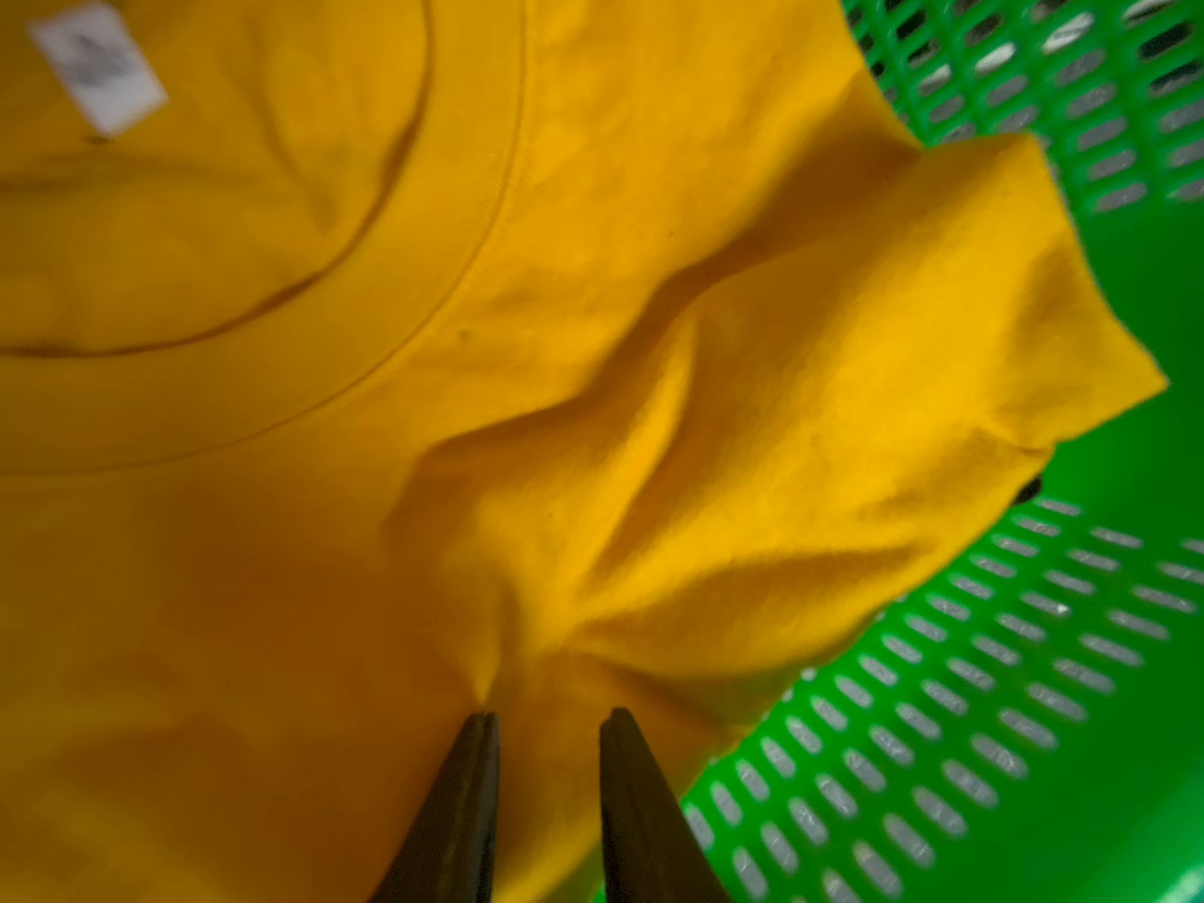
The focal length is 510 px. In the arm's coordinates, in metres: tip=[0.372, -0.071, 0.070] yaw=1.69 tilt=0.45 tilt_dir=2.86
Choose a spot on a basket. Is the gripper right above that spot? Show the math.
Basket: pixel (1004, 666)
Spot straight below the gripper: (542, 710)
Gap right in the image ≈ 0.092 m
Gap up in the image ≈ 0.008 m
Image right, in the arm's axes = (cos(yaw), sin(yaw)) = (cos(1.69), sin(1.69)) = (-0.119, 0.993)
Image up, in the arm's axes = (-sin(yaw), cos(yaw)) = (-0.993, -0.119)
Move = gap right · image right + gap up · image up = 0.092 · (-0.119, 0.993) + 0.008 · (-0.993, -0.119) = (-0.019, 0.090) m
New position = tip + move = (0.372, -0.071) + (-0.019, 0.090) = (0.353, 0.019) m
Length of the move = √((-0.019)² + 0.090²) = 0.092 m
Lined up (within 0.02 m)? 0.092 ≥ 0.02, so no
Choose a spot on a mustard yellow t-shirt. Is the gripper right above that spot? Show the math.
Mustard yellow t-shirt: pixel (299, 390)
Spot straight below the gripper: (542, 710)
Gap right in the image ≈ -0.049 m
Gap up in the image ≈ 0.061 m
Image right, in the arm's axes = (cos(yaw), sin(yaw)) = (cos(1.69), sin(1.69)) = (-0.119, 0.993)
Image up, in the arm's axes = (-sin(yaw), cos(yaw)) = (-0.993, -0.119)
Move = gap right · image right + gap up · image up = -0.049 · (-0.119, 0.993) + 0.061 · (-0.993, -0.119) = (-0.055, -0.056) m
New position = tip + move = (0.372, -0.071) + (-0.055, -0.056) = (0.317, -0.127) m
Length of the move = √((-0.055)² + (-0.056)²) = 0.078 m
Lined up (within 0.02 m)? 0.078 ≥ 0.02, so no
